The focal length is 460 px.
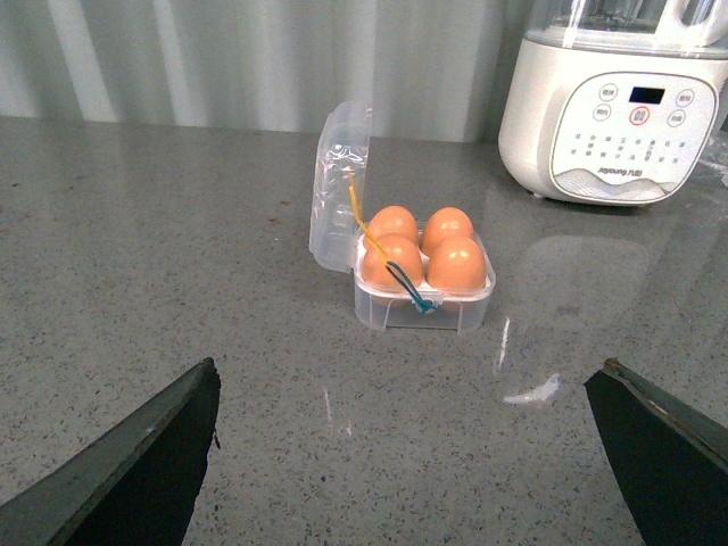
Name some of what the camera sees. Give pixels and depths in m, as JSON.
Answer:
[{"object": "box", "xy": [421, 311], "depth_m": 0.311}]

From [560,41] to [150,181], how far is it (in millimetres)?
487

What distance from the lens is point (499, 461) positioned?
24.1 cm

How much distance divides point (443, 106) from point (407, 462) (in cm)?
63.0

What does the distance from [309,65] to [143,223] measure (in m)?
0.401

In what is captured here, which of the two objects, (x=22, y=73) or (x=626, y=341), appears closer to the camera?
(x=626, y=341)

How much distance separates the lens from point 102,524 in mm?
62

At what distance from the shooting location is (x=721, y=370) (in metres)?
0.310

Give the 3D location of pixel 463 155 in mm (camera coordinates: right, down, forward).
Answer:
(155, -193, 703)

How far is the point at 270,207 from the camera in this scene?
0.498 m

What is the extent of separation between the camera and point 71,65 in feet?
2.344

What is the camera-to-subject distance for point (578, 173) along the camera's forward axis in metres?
0.492

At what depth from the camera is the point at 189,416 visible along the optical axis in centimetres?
8.4

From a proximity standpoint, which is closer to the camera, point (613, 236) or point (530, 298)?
point (530, 298)

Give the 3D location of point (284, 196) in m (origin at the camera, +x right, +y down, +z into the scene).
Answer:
(-0.090, -0.097, 0.525)

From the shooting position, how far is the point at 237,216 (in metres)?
0.475

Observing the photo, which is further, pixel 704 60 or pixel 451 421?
pixel 704 60

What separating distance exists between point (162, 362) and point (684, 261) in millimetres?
475
